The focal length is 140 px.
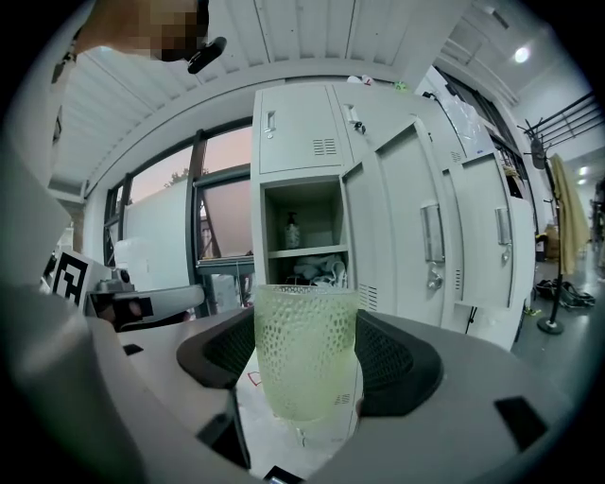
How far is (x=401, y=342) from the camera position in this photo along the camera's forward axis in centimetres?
4.4

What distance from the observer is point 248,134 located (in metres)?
1.258

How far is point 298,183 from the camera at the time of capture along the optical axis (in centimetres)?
42.3

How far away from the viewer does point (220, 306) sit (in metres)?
1.292

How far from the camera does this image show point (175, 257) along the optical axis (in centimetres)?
115.2

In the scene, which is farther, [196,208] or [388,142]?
[196,208]

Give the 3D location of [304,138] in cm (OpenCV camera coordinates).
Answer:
(0.4, -32.9, 40.3)

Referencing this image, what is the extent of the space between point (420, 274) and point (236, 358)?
0.275 meters

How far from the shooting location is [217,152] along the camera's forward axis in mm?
1265

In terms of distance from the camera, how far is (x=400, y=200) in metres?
0.234

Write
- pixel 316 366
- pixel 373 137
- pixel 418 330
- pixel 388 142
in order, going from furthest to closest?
pixel 373 137
pixel 388 142
pixel 316 366
pixel 418 330

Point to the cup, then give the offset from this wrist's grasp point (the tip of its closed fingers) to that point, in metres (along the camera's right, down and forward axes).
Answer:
(304, 350), offset (0.008, 0.011, -0.035)

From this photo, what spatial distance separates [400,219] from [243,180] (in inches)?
52.47

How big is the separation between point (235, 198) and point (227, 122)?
0.923m

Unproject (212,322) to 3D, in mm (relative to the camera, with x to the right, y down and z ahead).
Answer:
(-46, 42, 59)

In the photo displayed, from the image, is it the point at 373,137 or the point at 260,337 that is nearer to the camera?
the point at 260,337

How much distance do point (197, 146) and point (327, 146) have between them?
1.572m

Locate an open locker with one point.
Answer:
(302, 235)

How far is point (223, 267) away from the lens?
110.7 centimetres
